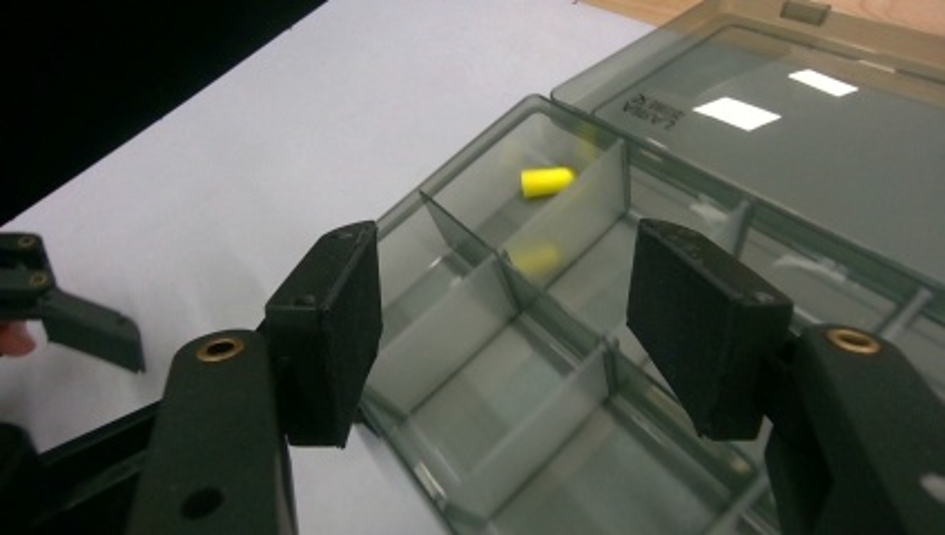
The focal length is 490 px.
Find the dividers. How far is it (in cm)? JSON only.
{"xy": [491, 286], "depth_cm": 17.2}
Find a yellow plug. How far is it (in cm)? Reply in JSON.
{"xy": [547, 179], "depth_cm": 21.7}
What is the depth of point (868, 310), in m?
0.157
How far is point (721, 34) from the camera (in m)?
0.250
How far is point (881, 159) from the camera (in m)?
0.187
